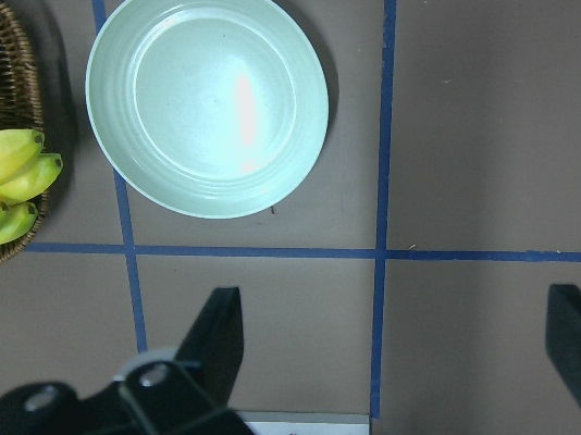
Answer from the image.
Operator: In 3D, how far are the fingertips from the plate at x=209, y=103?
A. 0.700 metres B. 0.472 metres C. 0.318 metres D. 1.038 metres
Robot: C
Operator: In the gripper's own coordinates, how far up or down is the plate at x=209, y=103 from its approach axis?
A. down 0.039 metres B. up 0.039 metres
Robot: B
